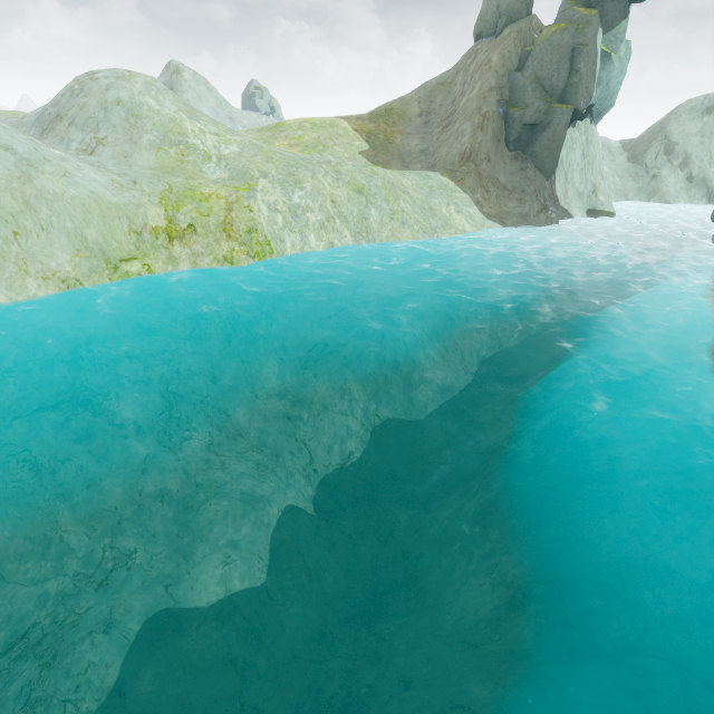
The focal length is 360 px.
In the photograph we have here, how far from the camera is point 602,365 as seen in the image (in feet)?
43.1

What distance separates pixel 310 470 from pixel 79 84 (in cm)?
2438

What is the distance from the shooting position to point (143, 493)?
1112cm

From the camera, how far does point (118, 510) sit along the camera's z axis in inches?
421

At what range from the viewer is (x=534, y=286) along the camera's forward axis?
86.6 ft

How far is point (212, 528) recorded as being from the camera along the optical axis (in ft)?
36.2

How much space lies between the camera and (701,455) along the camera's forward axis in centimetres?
816

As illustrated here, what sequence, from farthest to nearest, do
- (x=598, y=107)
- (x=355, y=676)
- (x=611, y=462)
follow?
(x=598, y=107), (x=355, y=676), (x=611, y=462)

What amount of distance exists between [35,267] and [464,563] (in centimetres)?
1794

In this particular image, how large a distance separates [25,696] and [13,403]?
747 cm

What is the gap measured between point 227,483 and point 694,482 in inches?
497

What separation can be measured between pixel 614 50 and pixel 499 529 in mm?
39401

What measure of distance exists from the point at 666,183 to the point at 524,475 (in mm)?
57059

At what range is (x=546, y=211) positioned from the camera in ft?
94.7

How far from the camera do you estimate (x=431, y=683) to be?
360 inches

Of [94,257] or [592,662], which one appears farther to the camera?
[94,257]

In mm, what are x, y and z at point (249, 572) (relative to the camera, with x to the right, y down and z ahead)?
(-3258, 6533, 10805)

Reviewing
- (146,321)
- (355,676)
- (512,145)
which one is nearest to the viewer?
(355,676)

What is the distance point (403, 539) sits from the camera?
14.0 m

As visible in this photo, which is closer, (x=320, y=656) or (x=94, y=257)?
(x=320, y=656)

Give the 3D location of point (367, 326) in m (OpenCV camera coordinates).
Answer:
(0.52, -1.49, 17.36)

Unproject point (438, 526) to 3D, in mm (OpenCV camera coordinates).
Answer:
(2998, 6181, 13055)

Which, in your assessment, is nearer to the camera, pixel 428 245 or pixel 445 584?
pixel 445 584
